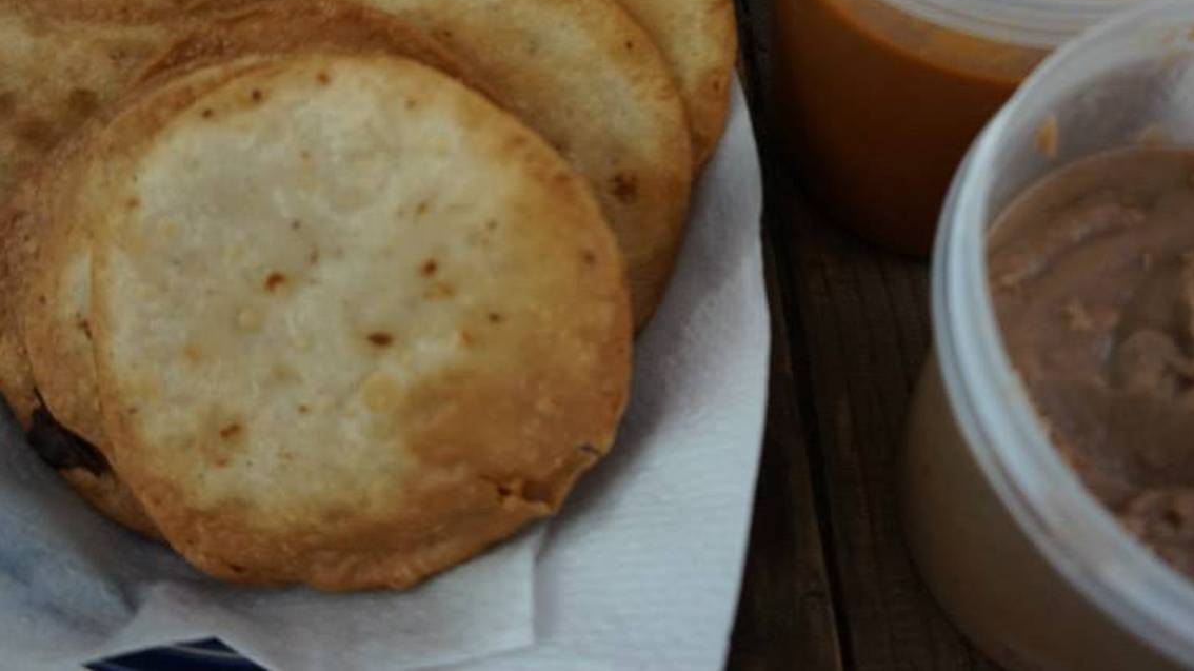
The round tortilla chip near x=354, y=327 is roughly 10.0 cm across.
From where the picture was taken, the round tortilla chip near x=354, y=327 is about 42.0 cm away.
